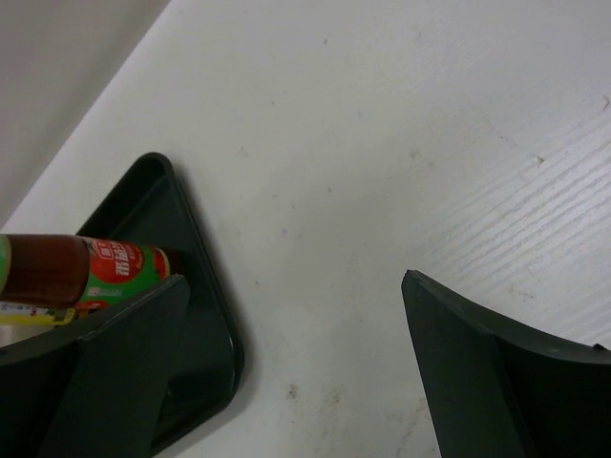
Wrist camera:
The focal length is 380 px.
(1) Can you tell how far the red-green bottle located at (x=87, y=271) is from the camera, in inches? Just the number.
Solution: 10.1
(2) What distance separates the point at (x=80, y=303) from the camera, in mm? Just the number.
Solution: 260
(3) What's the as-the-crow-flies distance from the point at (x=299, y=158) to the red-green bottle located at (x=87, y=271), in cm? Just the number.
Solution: 16.8
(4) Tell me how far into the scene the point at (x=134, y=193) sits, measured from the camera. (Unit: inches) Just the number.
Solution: 14.7
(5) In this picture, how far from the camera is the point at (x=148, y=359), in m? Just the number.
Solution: 0.111
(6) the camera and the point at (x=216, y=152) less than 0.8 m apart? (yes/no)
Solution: yes
